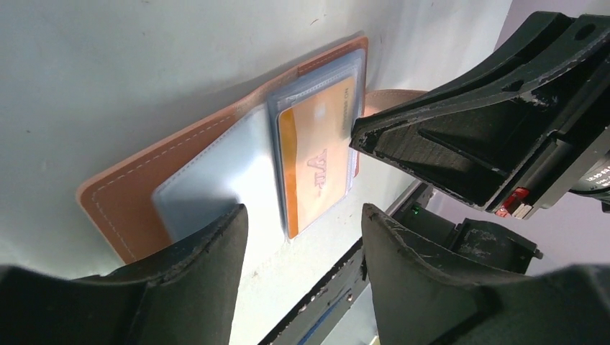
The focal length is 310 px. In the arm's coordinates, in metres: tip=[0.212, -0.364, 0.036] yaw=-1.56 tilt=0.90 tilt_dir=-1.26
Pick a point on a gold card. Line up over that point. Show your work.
Gold card: pixel (314, 122)
Spot straight below the gripper: (266, 189)
Gap right in the picture ≈ 0.030 m
Gap up in the picture ≈ 0.029 m
Picture right, in the arm's axes = (cos(yaw), sin(yaw)) = (cos(-1.56), sin(-1.56)) = (0.011, -1.000)
Picture up, in the arm's axes = (-sin(yaw), cos(yaw)) = (1.000, 0.011)
Move = gap right · picture right + gap up · picture up = 0.030 · (0.011, -1.000) + 0.029 · (1.000, 0.011) = (0.029, -0.030) m
Goal = tip + move = (0.212, -0.364) + (0.029, -0.030) = (0.241, -0.394) m
Distance to move = √(0.029² + (-0.030)²) = 0.042 m
Already lined up (within 0.02 m)? 0.042 ≥ 0.02, so no
